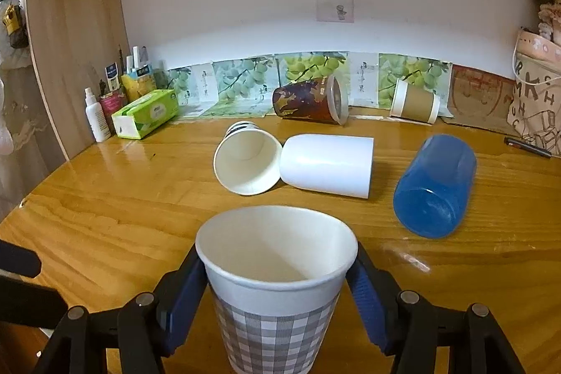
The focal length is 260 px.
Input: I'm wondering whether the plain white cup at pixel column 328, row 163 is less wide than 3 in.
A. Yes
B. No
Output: A. Yes
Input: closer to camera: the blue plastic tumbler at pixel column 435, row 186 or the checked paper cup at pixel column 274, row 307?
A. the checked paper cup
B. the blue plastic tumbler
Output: A. the checked paper cup
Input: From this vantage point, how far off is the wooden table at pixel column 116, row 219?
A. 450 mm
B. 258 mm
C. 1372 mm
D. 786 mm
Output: B. 258 mm
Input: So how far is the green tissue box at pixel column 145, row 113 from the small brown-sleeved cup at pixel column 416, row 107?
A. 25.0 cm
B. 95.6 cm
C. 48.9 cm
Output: C. 48.9 cm
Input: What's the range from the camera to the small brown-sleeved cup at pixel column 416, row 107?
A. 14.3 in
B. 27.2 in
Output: A. 14.3 in
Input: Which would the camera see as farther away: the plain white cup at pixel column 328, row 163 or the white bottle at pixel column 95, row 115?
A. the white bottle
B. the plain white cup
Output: A. the white bottle
